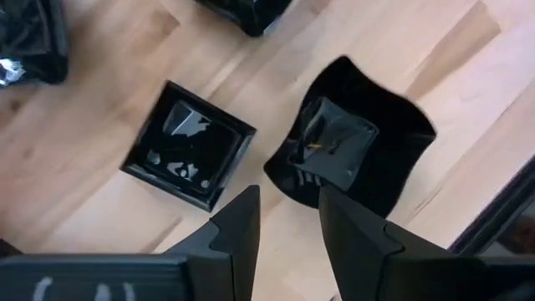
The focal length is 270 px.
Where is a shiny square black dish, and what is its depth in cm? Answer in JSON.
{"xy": [188, 155], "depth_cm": 17.9}
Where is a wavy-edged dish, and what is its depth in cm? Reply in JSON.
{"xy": [355, 150], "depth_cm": 18.2}
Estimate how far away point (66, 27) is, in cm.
16.4
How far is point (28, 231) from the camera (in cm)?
17.7
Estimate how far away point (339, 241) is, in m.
0.083
